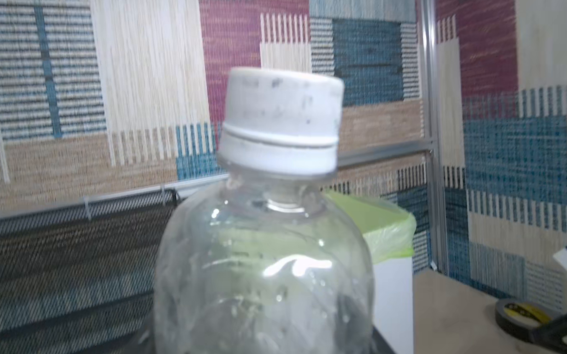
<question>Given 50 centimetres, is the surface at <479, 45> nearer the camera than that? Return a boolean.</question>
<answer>False</answer>
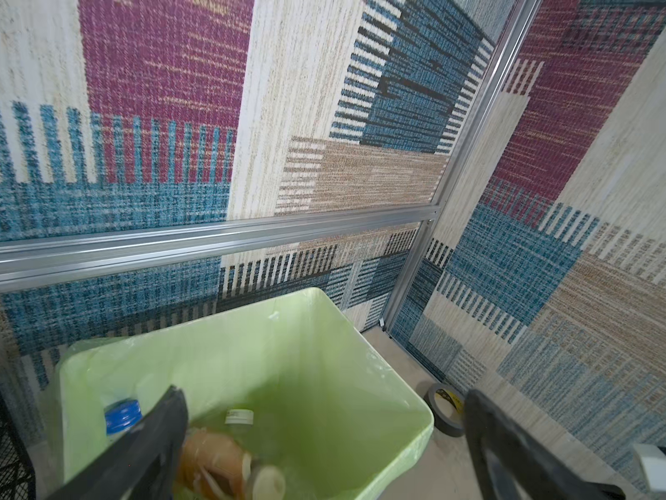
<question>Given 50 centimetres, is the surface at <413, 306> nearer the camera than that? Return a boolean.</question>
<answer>False</answer>
